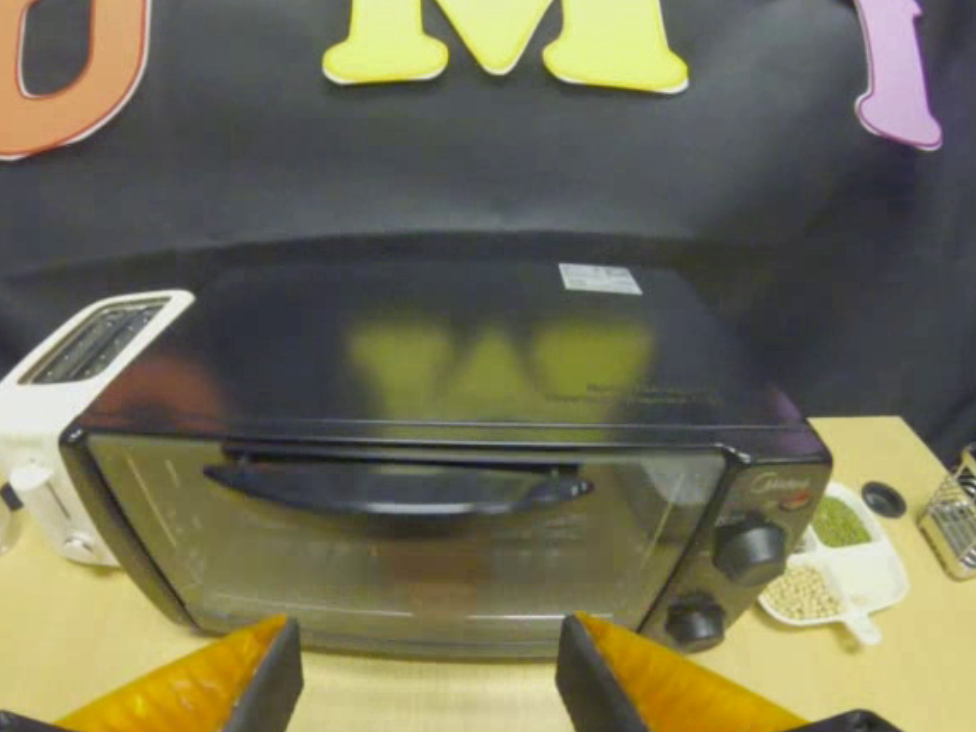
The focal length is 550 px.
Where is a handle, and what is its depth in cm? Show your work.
Location: (342, 488)
Endpoints: (222, 484), (576, 497)
Size in pixels = sqrt((576 - 222)**2 + (497 - 484)**2) = 354 px
Actual size ~ 13.6 cm
Distance from the camera = focal length * actual size / size in pixels = 550 * 13.6 / 354 = 21.1 cm
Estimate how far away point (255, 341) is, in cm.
27.6
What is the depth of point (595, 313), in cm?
29.3
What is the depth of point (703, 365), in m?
0.243
